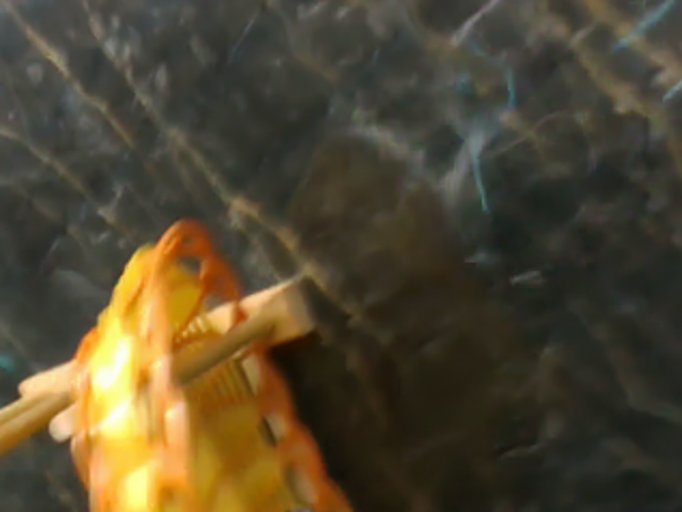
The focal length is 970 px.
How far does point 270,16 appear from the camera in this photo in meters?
0.376

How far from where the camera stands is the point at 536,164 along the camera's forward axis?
35.4 cm

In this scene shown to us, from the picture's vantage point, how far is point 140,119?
410 millimetres

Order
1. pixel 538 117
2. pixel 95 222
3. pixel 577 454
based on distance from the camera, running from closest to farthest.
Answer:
pixel 538 117 → pixel 577 454 → pixel 95 222

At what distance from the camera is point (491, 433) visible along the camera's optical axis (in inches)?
15.19

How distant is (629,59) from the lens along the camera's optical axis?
33.4 cm

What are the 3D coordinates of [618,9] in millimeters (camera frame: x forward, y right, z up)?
(332, 89, 80)

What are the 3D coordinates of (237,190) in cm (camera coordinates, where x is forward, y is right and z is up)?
(40.0, -4.3, 2.7)

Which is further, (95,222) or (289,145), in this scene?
(95,222)

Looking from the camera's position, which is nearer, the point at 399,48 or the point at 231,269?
the point at 399,48

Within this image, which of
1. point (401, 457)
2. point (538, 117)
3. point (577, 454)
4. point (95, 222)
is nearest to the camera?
point (538, 117)

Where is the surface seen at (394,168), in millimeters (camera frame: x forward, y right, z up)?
(373, 20, 33)

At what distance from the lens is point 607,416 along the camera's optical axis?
1.204 ft

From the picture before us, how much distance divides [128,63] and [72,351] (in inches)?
5.64

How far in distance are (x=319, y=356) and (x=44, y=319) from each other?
145 mm

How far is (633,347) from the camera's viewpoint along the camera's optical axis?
35.8 cm

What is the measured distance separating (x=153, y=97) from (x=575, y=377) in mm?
201

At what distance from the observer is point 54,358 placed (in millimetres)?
461

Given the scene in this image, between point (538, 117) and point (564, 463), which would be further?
point (564, 463)

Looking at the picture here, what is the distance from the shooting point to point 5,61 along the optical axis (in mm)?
429

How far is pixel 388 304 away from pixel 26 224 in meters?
0.180

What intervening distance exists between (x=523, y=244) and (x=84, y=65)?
0.200 metres

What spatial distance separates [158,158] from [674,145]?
0.201m
